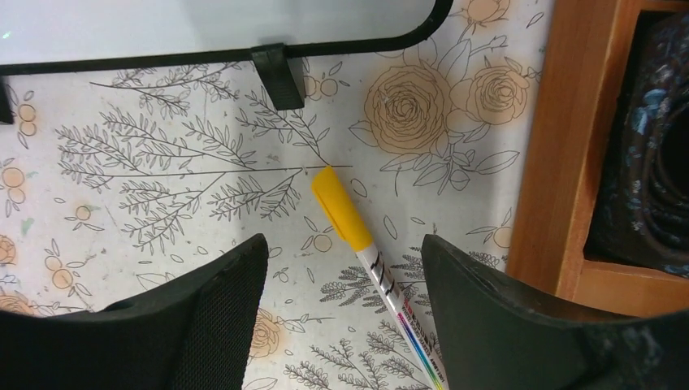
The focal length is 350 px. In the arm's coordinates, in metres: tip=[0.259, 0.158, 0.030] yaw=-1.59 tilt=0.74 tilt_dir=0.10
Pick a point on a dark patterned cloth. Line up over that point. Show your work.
Dark patterned cloth: pixel (639, 223)
Spot straight below the gripper: (350, 231)
Offset right in the image ≈ 0.086 m
Offset up in the image ≈ 0.019 m
Image right, in the arm's axes = (cos(yaw), sin(yaw)) = (cos(-1.59), sin(-1.59)) = (-0.019, -1.000)
Image up, in the arm's axes = (-sin(yaw), cos(yaw)) = (1.000, -0.019)
Move = offset right × image right + offset up × image up = 0.086 × (-0.019, -1.000) + 0.019 × (1.000, -0.019) = (0.017, -0.086) m
Goal = tip + move = (0.259, 0.158) + (0.017, -0.086) = (0.276, 0.072) m
Length of the move = √(0.017² + (-0.086)²) = 0.088 m
Lined up already (within 0.02 m)? 0.088 ≥ 0.02, so no
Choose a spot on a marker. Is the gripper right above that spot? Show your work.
Marker: pixel (326, 186)
Spot straight below the gripper: (350, 231)
Offset right in the image ≈ -0.011 m
Offset up in the image ≈ 0.022 m
Image right, in the arm's axes = (cos(yaw), sin(yaw)) = (cos(-1.59), sin(-1.59)) = (-0.019, -1.000)
Image up, in the arm's axes = (-sin(yaw), cos(yaw)) = (1.000, -0.019)
Move = offset right × image right + offset up × image up = -0.011 × (-0.019, -1.000) + 0.022 × (1.000, -0.019) = (0.022, 0.011) m
Goal = tip + move = (0.259, 0.158) + (0.022, 0.011) = (0.281, 0.169) m
Length of the move = √(0.022² + 0.011²) = 0.025 m
Lined up (within 0.02 m)? 0.025 ≥ 0.02, so no
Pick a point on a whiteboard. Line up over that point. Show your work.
Whiteboard: pixel (54, 30)
Spot straight below the gripper: (350, 231)
Offset right in the image ≈ -0.149 m
Offset up in the image ≈ 0.099 m
Image right, in the arm's axes = (cos(yaw), sin(yaw)) = (cos(-1.59), sin(-1.59)) = (-0.019, -1.000)
Image up, in the arm's axes = (-sin(yaw), cos(yaw)) = (1.000, -0.019)
Move = offset right × image right + offset up × image up = -0.149 × (-0.019, -1.000) + 0.099 × (1.000, -0.019) = (0.102, 0.147) m
Goal = tip + move = (0.259, 0.158) + (0.102, 0.147) = (0.361, 0.305) m
Length of the move = √(0.102² + 0.147²) = 0.179 m
Lined up already (within 0.02 m)? 0.179 ≥ 0.02, so no
